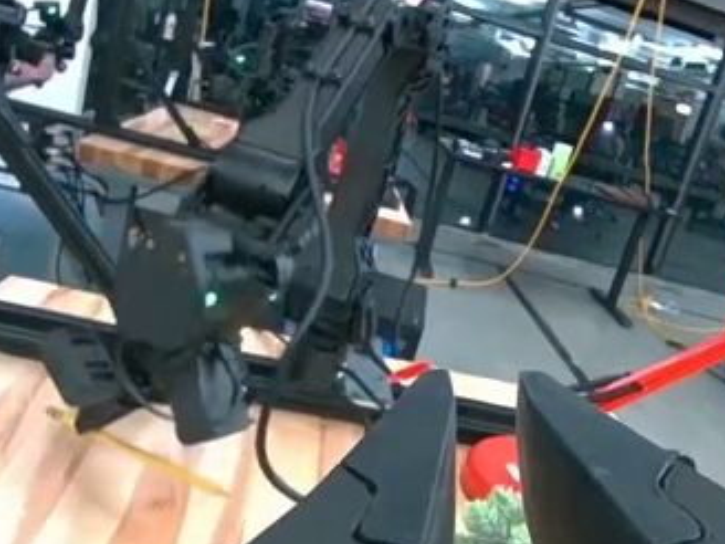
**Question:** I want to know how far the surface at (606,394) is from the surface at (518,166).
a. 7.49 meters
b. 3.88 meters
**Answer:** b. 3.88 meters

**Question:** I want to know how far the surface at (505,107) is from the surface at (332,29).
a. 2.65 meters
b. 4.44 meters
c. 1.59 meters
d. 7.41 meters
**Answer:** b. 4.44 meters

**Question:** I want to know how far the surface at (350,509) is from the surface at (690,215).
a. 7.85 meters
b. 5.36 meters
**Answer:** b. 5.36 meters

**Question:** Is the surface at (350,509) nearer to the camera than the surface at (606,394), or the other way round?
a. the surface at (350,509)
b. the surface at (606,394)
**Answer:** a. the surface at (350,509)

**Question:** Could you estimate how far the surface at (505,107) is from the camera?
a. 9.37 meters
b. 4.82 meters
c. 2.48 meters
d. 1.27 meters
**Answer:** b. 4.82 meters

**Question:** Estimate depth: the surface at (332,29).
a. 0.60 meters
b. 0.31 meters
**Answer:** a. 0.60 meters

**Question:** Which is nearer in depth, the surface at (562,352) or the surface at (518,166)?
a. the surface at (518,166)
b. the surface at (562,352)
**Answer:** b. the surface at (562,352)

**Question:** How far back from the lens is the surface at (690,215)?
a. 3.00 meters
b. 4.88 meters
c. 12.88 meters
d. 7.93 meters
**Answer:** b. 4.88 meters

